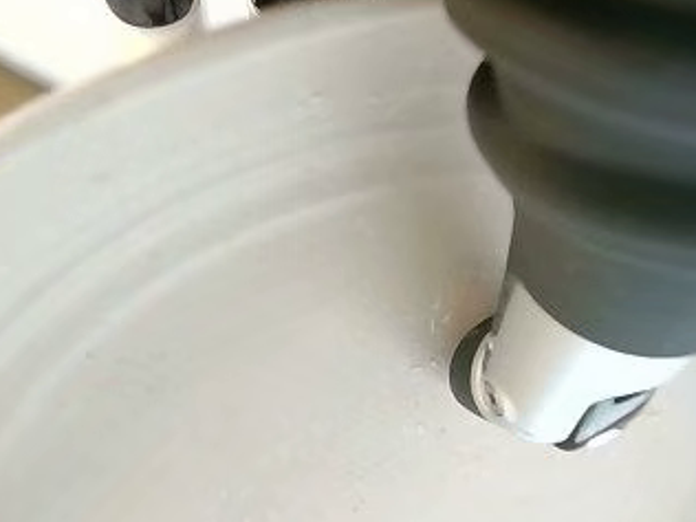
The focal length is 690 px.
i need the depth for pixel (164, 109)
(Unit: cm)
Roughly 8cm from the viewpoint.
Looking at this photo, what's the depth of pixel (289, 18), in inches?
3in, roughly.
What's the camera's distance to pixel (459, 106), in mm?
Looks like 92mm.
